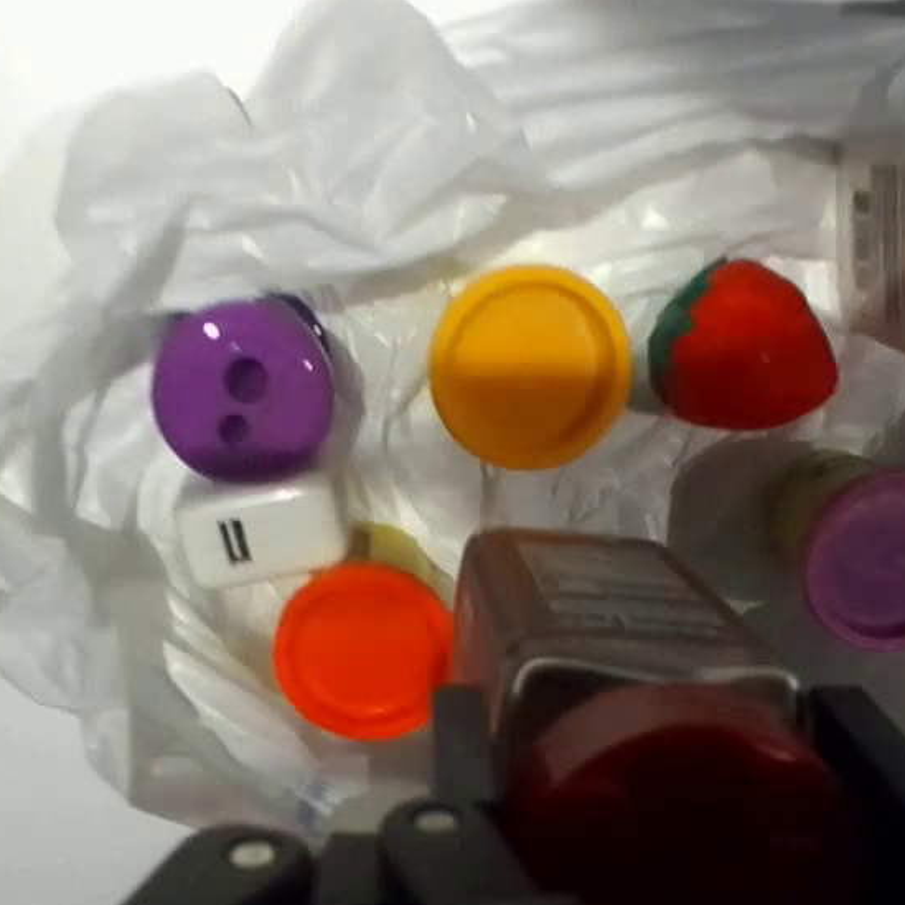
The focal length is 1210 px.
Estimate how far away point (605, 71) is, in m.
0.299
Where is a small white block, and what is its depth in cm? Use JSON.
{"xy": [262, 531], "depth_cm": 32.4}
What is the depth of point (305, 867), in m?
0.119
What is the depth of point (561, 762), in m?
0.145
